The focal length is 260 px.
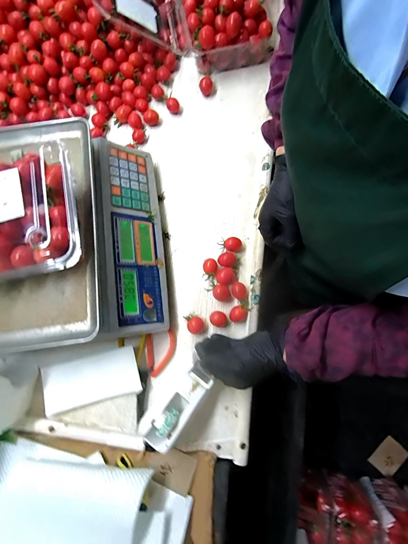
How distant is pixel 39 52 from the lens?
1.657 ft

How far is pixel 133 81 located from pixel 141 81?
2.3 cm

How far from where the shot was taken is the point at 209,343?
0.400 meters

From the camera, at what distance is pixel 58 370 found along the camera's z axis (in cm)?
42.5

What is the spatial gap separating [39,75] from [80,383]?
0.592 metres

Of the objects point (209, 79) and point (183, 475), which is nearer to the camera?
point (183, 475)

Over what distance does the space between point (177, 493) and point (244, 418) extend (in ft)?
0.486

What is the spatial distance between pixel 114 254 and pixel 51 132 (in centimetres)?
21.7

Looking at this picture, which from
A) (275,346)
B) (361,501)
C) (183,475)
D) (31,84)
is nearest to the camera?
(275,346)

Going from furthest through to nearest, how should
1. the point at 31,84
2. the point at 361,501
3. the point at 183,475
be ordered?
the point at 31,84 → the point at 361,501 → the point at 183,475

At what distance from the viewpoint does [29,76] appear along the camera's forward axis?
20.16 inches

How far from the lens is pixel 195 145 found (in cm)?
54.1

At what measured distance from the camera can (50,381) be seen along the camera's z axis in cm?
41.9

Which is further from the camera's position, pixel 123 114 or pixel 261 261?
pixel 123 114

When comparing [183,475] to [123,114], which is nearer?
[183,475]

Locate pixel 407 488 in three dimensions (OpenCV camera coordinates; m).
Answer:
(0.416, 0.442, 0.528)

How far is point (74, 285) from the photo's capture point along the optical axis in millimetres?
362

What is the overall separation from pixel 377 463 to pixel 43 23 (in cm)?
111.3

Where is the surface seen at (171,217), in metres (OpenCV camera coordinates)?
(-0.062, -0.104, 0.498)

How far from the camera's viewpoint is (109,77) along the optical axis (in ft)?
1.752

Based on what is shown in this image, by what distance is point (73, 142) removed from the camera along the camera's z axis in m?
0.403

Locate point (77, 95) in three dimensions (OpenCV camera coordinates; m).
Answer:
(-0.263, -0.367, 0.537)

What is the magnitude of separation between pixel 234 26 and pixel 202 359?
60.7cm
